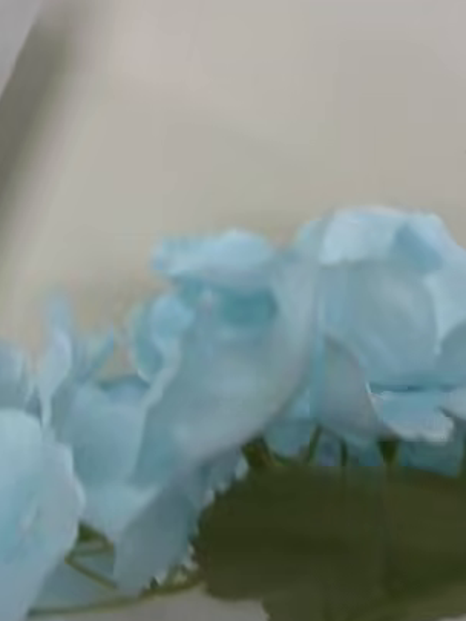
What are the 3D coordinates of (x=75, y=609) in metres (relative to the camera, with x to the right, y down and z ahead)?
(-0.046, 0.087, 0.170)

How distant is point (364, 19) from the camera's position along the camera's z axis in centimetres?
23.4

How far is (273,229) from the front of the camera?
0.682 feet

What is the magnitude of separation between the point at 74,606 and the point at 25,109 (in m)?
0.16

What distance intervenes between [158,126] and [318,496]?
14.5 centimetres

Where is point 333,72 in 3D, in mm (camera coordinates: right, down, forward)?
(37, -87, 226)

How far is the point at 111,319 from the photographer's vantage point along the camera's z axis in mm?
194

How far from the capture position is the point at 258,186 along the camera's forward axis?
212 millimetres

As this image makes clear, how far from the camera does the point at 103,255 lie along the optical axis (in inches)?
7.88

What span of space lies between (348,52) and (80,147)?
0.10 metres

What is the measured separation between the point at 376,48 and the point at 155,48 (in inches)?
3.20

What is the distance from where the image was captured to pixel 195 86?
0.22 m

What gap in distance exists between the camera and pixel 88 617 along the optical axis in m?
0.17

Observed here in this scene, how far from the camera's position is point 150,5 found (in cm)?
22.6

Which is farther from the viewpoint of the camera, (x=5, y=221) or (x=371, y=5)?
(x=371, y=5)

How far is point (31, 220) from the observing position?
0.20 metres

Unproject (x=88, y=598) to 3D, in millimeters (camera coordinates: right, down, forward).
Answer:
(-42, 83, 170)

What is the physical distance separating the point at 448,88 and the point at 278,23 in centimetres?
6.8

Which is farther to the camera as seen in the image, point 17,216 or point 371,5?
point 371,5

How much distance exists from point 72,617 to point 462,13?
25.6 centimetres
